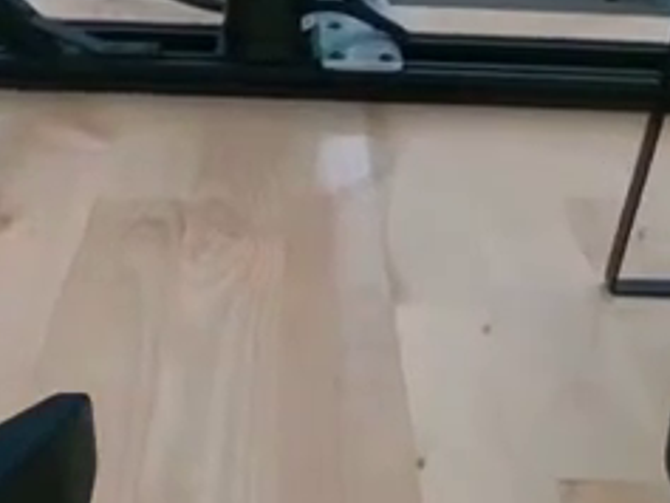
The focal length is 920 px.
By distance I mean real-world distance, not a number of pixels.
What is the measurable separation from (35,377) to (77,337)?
2.7cm

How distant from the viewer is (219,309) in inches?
14.88

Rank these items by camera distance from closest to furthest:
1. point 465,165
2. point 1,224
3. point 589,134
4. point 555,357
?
point 555,357 < point 1,224 < point 465,165 < point 589,134

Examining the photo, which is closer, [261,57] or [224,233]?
[224,233]

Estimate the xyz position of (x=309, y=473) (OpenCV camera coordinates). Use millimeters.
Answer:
(-9, 75, 306)

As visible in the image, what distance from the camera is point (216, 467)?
305 millimetres

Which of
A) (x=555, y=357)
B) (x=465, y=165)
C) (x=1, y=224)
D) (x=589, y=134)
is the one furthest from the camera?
(x=589, y=134)

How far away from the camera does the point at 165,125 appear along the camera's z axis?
52.1cm

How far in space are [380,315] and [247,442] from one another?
9.2cm

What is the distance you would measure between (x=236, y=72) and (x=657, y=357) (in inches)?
11.84

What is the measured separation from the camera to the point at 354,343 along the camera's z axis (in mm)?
366

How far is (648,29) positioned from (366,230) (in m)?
0.356

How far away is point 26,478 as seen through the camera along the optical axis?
0.083m

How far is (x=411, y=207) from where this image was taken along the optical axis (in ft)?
1.501

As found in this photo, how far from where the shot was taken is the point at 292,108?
1.803 ft

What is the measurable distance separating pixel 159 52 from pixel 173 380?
0.276m

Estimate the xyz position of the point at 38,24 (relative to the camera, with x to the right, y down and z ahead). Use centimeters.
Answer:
(-17.7, -13.5, 53.6)

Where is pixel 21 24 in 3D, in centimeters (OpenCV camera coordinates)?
(-18.5, -13.4, 53.1)

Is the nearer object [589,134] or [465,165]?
[465,165]

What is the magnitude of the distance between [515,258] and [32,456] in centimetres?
35.9

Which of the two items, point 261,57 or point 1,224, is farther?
point 261,57

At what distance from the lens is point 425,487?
0.304 m

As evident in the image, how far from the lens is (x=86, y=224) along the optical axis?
426 millimetres
